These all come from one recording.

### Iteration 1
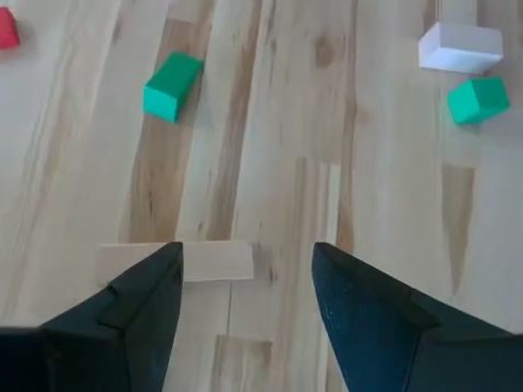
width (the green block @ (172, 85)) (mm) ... 33
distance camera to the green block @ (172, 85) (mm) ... 294

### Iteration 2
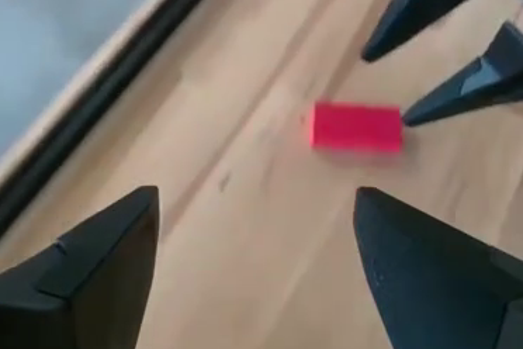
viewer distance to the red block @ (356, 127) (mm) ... 317
